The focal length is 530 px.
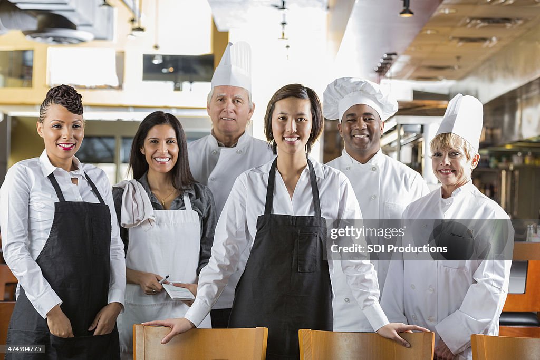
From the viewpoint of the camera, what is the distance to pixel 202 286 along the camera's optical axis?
1650 millimetres

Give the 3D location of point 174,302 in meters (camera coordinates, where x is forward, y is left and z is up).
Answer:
(2.06, 0.37, -0.48)

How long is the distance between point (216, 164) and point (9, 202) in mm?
872

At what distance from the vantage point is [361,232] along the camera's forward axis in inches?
67.1

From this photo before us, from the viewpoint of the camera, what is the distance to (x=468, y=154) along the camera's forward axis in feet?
6.53

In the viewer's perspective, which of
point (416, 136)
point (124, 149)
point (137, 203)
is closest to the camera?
point (137, 203)

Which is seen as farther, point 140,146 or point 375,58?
point 375,58

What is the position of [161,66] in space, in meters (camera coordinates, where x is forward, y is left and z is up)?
(3.31, 0.68, 0.71)

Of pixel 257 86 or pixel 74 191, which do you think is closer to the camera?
pixel 74 191

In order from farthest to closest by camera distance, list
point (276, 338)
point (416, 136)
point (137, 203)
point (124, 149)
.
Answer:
point (124, 149) > point (416, 136) > point (137, 203) > point (276, 338)

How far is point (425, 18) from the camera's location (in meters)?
3.15

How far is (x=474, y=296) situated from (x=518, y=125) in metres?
3.40

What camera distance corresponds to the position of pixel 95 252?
1870 mm

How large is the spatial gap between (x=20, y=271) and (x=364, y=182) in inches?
52.1

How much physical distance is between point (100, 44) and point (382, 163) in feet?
7.39

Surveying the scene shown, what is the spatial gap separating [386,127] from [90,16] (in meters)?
2.08

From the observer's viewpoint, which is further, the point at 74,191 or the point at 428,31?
the point at 428,31

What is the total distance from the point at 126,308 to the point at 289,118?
1.01 meters

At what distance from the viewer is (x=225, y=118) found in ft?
7.51

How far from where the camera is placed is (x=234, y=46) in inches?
101

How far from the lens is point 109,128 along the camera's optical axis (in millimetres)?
3387

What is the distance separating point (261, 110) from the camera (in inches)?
101

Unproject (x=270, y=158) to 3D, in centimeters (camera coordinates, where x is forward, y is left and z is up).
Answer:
(230, 0, 9)
